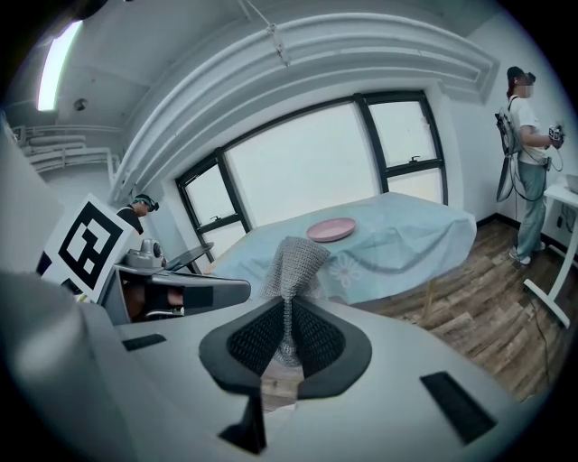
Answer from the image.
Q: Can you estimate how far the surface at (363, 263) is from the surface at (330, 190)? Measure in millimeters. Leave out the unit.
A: 1088
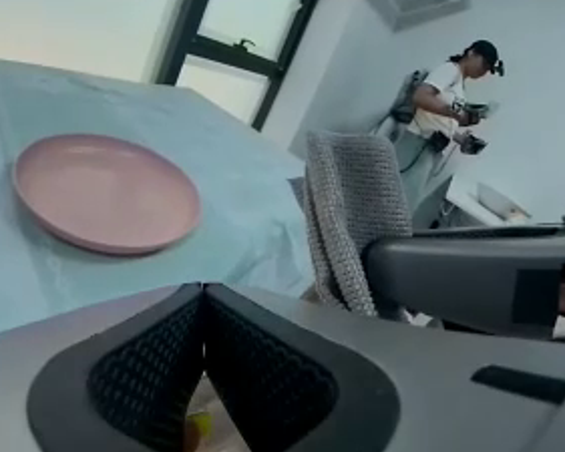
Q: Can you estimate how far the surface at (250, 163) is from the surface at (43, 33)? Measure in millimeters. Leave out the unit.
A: 884
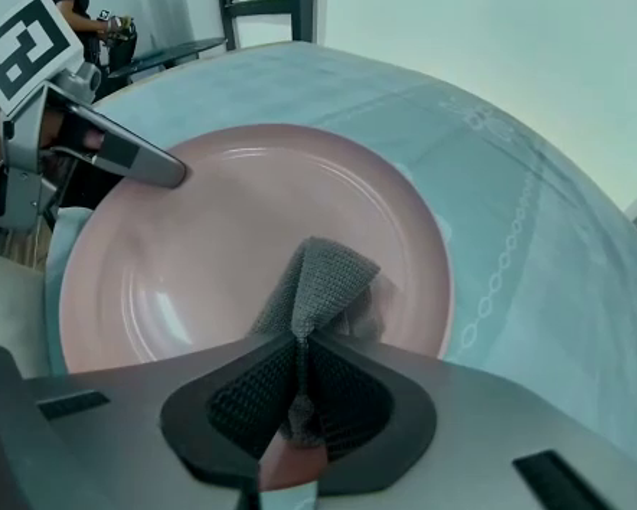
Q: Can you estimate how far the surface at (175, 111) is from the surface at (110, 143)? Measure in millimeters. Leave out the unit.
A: 247
